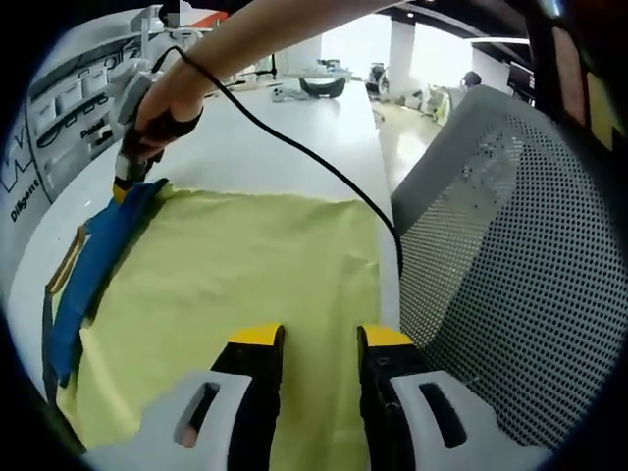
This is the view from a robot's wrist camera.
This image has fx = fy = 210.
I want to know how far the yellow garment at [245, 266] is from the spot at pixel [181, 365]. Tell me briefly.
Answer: I'd say 0.090 m.
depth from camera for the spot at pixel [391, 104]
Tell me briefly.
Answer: 4.068 m, roughly.
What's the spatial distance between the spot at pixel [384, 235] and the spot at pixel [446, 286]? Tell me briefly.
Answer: Roughly 0.070 m in a straight line.
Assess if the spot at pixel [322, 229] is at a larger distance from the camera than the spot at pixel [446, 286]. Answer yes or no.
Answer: Yes
